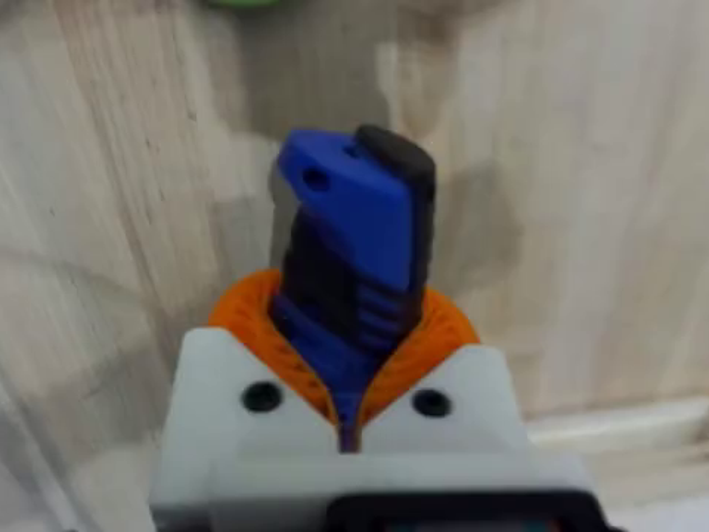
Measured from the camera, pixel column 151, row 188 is 250 mm away.
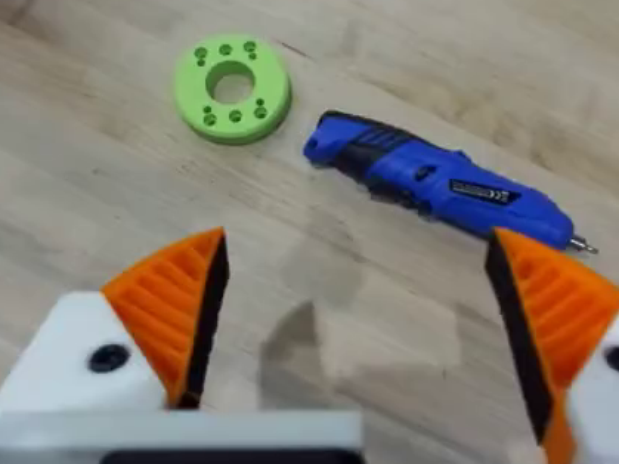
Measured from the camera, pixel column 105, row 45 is 453 mm away.
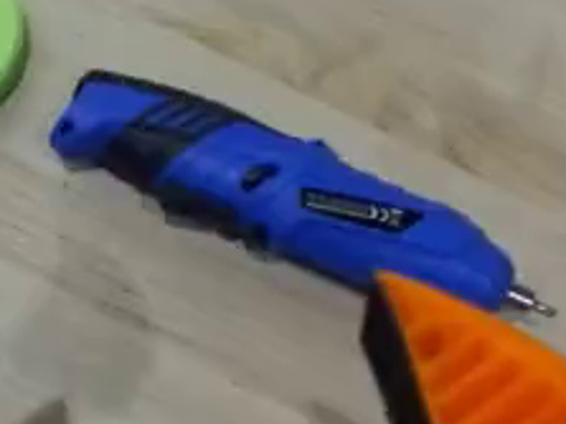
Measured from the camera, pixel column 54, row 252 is 404 mm away.
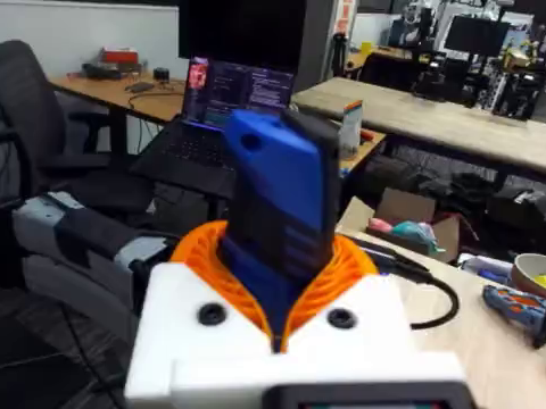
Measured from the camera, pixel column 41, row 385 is 1361 mm away.
